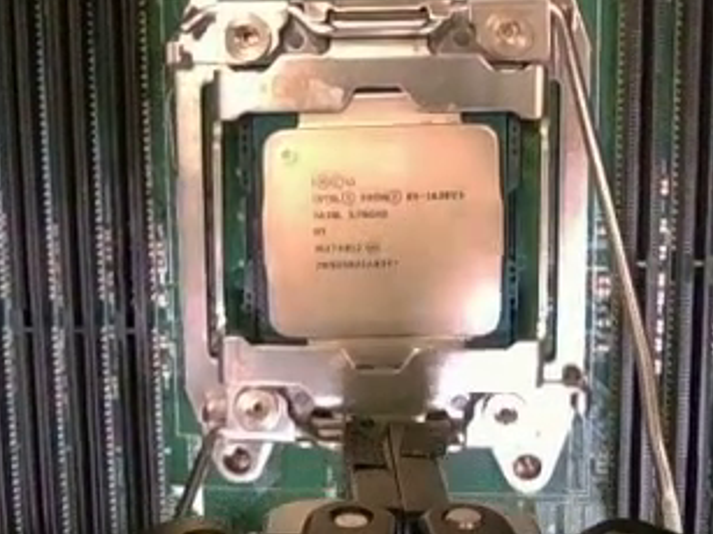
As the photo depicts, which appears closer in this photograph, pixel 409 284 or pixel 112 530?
pixel 409 284

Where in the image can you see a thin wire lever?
(632,300)

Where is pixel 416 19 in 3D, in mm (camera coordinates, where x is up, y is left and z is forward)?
(44, -11, 159)

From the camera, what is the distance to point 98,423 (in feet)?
0.590

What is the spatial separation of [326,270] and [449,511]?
0.188 ft

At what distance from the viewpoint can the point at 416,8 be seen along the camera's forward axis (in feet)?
0.519

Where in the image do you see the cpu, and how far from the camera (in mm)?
(382,226), 163 mm

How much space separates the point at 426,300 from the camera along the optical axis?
166mm

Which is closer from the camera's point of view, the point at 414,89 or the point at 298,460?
the point at 414,89

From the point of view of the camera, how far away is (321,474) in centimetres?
18.3

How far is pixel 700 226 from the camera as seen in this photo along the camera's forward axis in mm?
167

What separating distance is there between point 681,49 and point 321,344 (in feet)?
0.272

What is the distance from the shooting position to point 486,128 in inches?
6.30

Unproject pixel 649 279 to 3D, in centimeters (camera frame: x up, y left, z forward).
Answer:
(-0.2, -5.3, 17.0)

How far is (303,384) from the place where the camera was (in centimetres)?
17.0

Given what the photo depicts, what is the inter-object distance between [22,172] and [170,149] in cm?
2.9

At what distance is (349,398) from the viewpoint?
172 mm

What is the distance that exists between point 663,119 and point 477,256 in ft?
0.136
